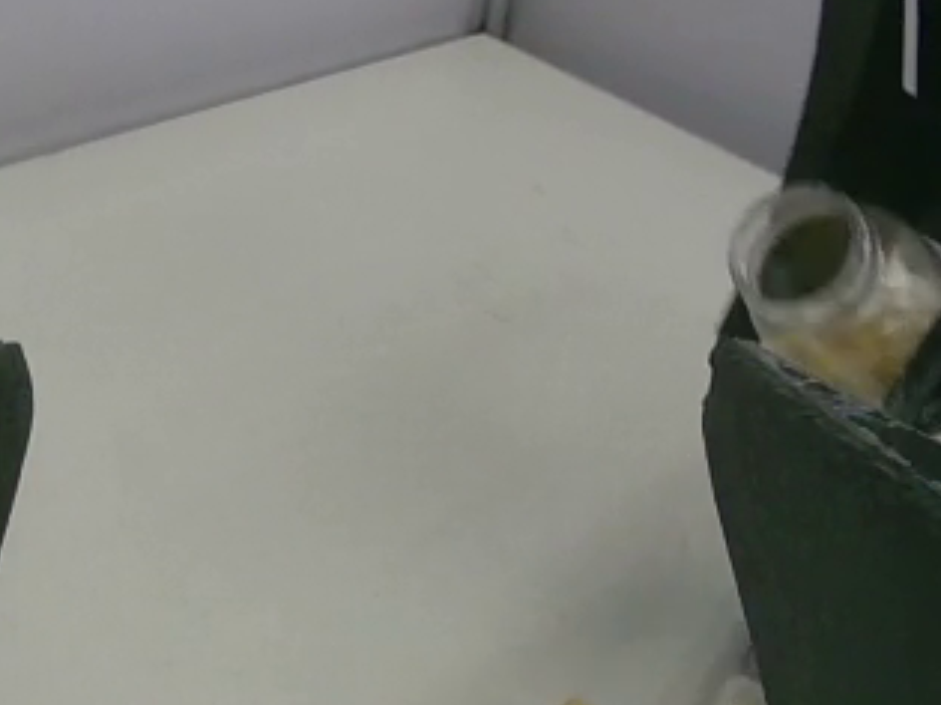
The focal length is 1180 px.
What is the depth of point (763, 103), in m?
0.85
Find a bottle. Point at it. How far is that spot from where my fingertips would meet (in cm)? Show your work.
Where the fingertips would meet: pixel (357, 369), depth ≈ 14.9 cm
Bottle: pixel (843, 288), depth ≈ 29.6 cm
Ahead = object depth - fingertip depth = 29.6 - 14.9 = 14.7 cm
Right of the fingertips ≈ 12.3 cm
Down from the fingertips ≈ -0.2 cm
Straight-line distance = sqrt(ahead^2 + right^2 + down^2) = sqrt(14.7^2 + 12.3^2 + (-0.2)^2) = 19.2 cm
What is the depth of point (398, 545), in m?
0.49
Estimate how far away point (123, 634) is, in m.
0.44
